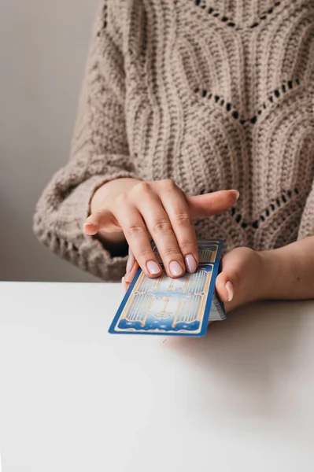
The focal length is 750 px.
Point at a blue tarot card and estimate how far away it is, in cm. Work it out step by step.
Position in the image: (173, 300)
Endpoints: (109, 332), (217, 273)
Size in the image = sqrt((217 - 109)^2 + (332 - 273)^2) = 123 px
Physical size: about 9.2 cm
Distance from the camera = focal length * physical size / size in the image = 750 * 9.2 / 123 = 56.1 cm
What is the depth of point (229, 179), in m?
0.816
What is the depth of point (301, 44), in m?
0.795
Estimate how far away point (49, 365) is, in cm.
58.4
